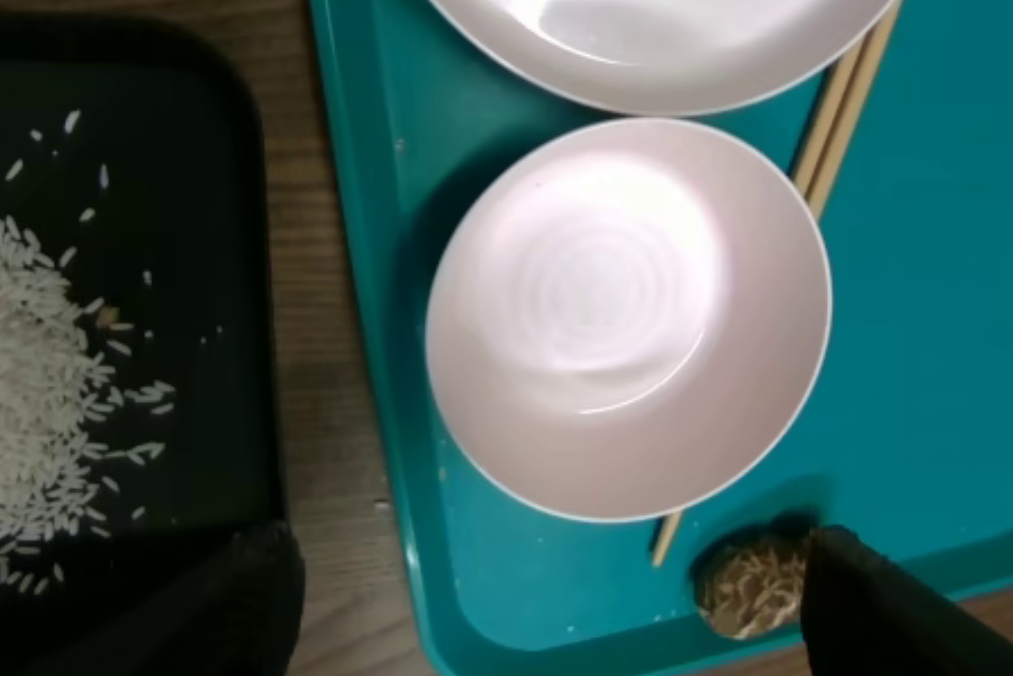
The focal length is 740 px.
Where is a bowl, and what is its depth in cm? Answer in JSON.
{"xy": [627, 333], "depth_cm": 25.0}
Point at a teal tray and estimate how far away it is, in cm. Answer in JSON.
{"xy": [948, 453], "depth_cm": 30.9}
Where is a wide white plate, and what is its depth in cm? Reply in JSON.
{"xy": [668, 3], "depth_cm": 22.6}
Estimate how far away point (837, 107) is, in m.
0.25
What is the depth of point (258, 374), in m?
0.23
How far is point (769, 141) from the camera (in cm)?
24.9
